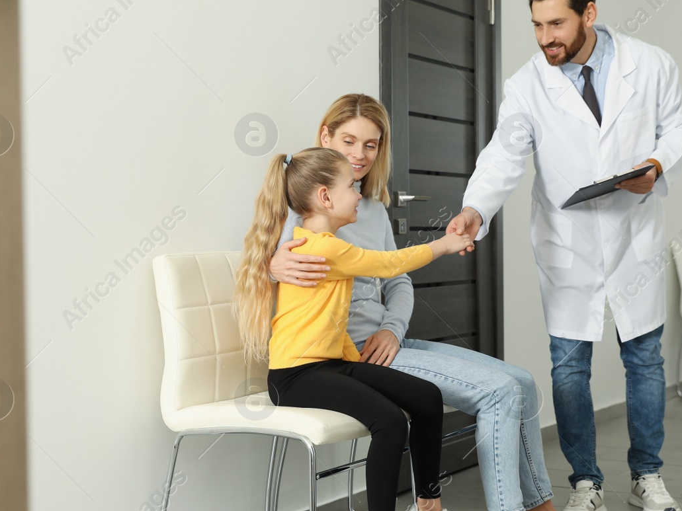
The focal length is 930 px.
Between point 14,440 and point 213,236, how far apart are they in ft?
5.98

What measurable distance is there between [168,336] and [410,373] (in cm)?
55

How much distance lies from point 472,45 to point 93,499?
2098 millimetres

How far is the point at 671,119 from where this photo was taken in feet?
8.26

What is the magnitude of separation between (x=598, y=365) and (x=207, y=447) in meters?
2.33

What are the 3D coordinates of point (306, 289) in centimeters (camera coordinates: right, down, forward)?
(-7, 7, 198)

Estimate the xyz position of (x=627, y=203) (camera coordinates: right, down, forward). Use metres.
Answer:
(0.78, -0.14, 2.48)

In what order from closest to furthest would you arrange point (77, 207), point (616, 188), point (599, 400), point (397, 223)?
point (77, 207) → point (616, 188) → point (397, 223) → point (599, 400)

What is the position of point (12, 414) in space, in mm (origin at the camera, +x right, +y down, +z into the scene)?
(-152, 74, 436)

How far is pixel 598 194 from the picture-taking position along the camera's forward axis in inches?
89.9

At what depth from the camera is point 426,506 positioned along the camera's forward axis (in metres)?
2.01

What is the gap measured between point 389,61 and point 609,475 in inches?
60.2

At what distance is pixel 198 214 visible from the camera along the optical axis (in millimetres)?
2217

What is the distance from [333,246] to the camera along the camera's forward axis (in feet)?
6.36

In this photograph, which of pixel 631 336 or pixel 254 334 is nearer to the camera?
pixel 254 334

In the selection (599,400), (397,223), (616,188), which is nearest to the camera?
(616,188)

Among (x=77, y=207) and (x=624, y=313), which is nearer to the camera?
(x=77, y=207)

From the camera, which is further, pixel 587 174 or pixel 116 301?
pixel 587 174

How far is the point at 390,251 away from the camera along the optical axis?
2128 millimetres

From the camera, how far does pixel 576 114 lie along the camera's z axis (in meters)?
2.47

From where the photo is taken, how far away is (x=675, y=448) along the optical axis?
345 centimetres

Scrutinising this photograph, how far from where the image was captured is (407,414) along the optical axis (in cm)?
202

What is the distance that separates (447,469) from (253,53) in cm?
156
